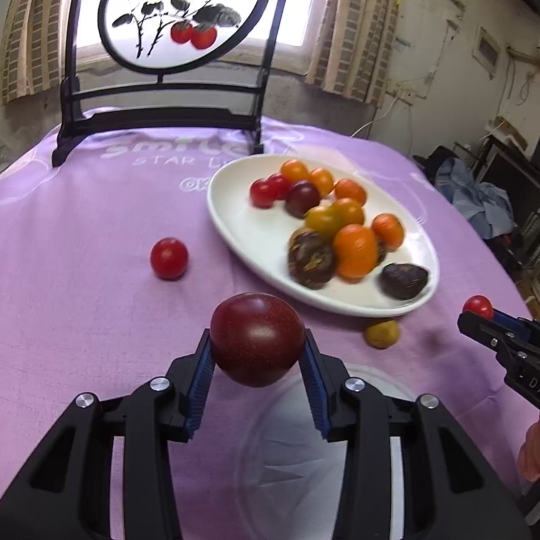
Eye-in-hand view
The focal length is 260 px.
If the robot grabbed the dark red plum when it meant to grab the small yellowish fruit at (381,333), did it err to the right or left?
left
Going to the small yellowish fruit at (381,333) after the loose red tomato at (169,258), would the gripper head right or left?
right
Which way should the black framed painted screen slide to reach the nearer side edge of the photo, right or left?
left
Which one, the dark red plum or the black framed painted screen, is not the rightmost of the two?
the black framed painted screen
